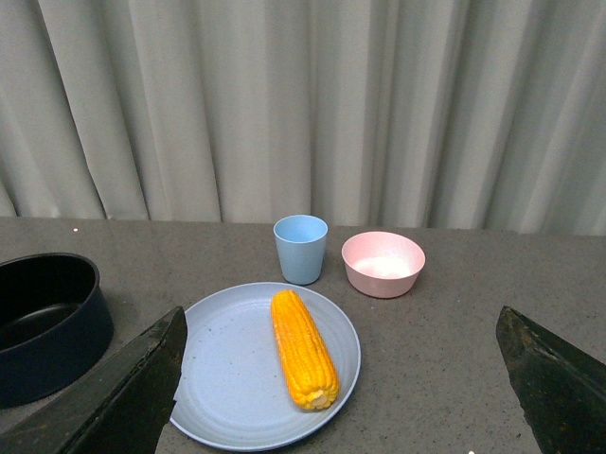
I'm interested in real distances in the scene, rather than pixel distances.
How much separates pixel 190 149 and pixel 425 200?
430 millimetres

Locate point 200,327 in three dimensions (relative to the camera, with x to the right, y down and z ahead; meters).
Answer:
(-0.129, 0.120, 0.471)

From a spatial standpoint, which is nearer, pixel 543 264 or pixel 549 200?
pixel 543 264

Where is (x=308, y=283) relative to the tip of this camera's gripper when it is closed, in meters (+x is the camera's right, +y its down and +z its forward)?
(-0.001, 0.054, 0.460)

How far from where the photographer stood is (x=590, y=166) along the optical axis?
0.64m

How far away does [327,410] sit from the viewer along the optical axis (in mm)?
369

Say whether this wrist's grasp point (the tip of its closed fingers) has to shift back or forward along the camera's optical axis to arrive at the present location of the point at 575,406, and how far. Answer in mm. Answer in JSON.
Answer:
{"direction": "back", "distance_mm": 25}

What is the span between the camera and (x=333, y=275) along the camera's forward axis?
578mm

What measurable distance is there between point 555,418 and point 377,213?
26.62 inches

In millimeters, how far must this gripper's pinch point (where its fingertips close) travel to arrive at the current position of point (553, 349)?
50

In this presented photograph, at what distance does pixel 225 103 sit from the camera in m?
0.62

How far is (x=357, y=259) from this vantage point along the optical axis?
593 mm

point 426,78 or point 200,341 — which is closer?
point 200,341

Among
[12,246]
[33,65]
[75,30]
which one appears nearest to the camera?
[75,30]

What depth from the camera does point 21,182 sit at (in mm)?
720

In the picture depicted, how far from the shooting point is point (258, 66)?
57.6cm

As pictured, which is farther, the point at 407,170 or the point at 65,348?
the point at 407,170

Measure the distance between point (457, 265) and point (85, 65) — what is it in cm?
65.9

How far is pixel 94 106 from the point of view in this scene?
605 mm

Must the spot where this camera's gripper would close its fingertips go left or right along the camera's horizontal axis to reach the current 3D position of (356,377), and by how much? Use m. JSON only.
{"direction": "right", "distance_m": 0.046}

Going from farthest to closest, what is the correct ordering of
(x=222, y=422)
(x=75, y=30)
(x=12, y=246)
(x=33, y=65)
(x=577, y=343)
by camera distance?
1. (x=12, y=246)
2. (x=33, y=65)
3. (x=75, y=30)
4. (x=577, y=343)
5. (x=222, y=422)

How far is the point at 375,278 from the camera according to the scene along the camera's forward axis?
19.74 inches

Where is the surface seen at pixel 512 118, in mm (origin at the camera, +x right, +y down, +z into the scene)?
(347, -188, 621)

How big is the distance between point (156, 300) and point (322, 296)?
23.7 centimetres

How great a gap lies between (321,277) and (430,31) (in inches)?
15.84

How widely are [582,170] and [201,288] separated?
669mm

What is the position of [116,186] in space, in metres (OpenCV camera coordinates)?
(-0.345, -0.083, 0.694)
